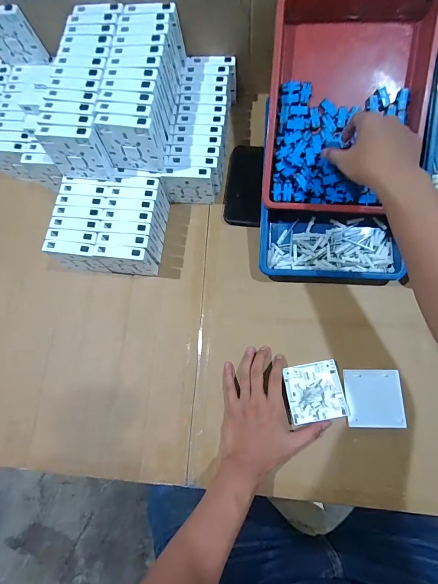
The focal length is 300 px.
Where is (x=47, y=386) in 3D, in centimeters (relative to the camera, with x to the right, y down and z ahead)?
(-30.3, 16.7, 52.2)

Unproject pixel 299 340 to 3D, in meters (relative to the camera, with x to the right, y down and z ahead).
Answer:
(0.137, 0.082, 0.501)

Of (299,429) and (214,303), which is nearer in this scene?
(299,429)

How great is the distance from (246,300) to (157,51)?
16.33 inches

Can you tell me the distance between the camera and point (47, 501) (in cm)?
114.5

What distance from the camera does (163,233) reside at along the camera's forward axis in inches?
22.06

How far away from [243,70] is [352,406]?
637 millimetres

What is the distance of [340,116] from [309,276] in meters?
0.265

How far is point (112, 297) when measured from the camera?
1.819ft

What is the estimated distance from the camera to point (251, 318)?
520 millimetres

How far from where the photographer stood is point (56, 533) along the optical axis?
1.115 metres

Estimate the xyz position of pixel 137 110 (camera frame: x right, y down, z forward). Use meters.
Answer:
(-0.119, -0.265, 0.431)

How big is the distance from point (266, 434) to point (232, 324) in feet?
0.594

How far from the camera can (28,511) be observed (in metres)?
1.129

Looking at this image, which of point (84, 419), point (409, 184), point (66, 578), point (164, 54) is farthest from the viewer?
point (66, 578)

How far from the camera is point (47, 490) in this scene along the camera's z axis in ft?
3.778

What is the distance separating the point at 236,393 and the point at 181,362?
109mm

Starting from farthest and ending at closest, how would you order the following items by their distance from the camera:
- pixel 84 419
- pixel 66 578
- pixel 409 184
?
1. pixel 66 578
2. pixel 84 419
3. pixel 409 184

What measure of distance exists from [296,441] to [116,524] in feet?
3.469

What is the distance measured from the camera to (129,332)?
0.543 m

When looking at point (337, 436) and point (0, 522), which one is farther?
point (0, 522)

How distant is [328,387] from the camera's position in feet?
1.551

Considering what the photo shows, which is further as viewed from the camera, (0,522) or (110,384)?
(0,522)
